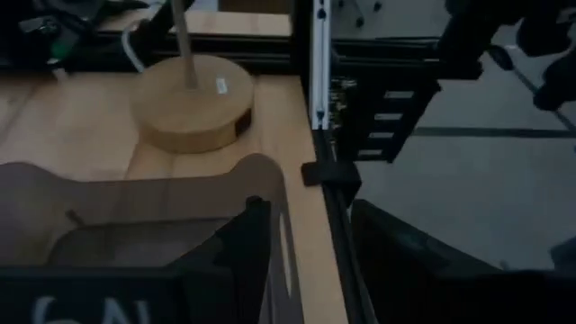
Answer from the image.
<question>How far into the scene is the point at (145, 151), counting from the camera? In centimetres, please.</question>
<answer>31.3</answer>
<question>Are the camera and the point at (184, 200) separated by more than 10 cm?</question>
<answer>yes</answer>
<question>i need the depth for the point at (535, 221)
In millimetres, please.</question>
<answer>1304</answer>
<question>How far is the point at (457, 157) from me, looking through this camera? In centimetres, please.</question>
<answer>150.8</answer>
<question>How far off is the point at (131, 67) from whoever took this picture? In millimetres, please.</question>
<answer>391</answer>
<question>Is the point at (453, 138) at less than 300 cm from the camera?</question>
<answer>yes</answer>
